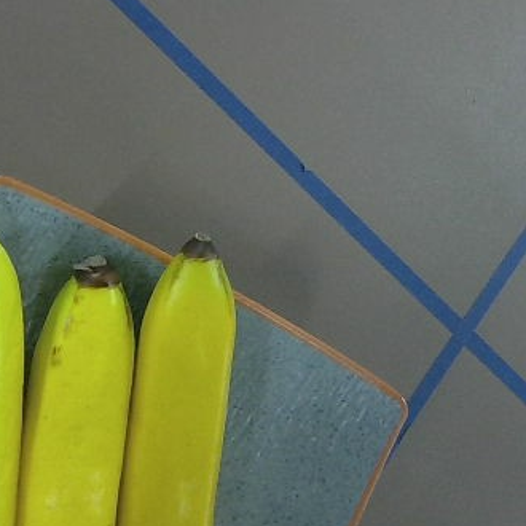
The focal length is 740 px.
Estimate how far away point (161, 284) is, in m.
0.282
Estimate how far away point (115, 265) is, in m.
0.297
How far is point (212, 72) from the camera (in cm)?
36.9
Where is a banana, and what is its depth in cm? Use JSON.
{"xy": [188, 329], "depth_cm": 27.7}
